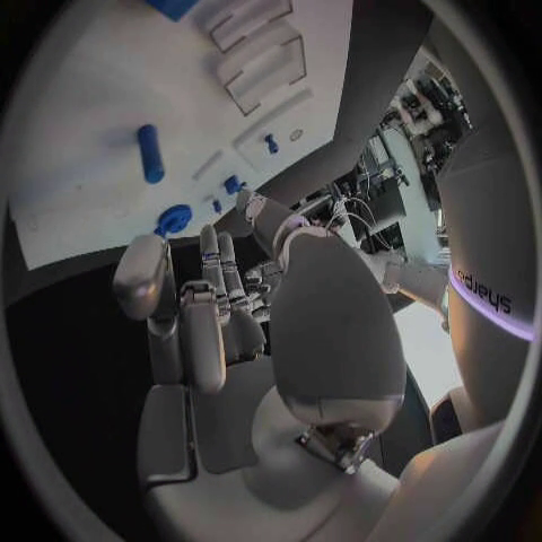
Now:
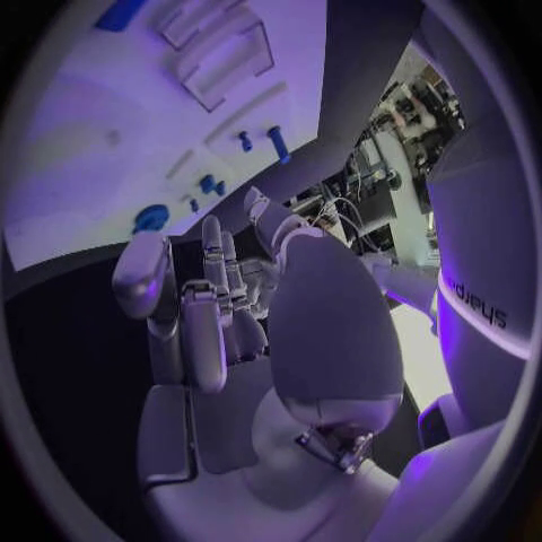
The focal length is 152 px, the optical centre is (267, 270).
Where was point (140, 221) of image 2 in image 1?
[163, 221]
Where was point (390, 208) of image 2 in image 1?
[399, 206]
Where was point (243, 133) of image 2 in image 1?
[269, 136]
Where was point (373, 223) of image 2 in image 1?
[384, 221]
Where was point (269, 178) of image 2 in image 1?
[286, 180]
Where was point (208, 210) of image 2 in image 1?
[227, 210]
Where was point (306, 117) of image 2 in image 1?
[325, 121]
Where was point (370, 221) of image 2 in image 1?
[382, 220]
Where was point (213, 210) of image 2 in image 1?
[232, 210]
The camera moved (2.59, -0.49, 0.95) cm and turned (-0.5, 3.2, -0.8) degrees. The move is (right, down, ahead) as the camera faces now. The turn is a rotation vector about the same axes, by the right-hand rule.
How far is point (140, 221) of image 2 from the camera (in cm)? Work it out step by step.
In image 1: (163, 221)
Lens distortion: too large to triangulate
Depth by eye ≈ 19.0 cm
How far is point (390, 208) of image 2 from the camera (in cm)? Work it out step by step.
In image 1: (399, 206)
Lens distortion: too large to triangulate
Depth by eye ≈ 112.8 cm
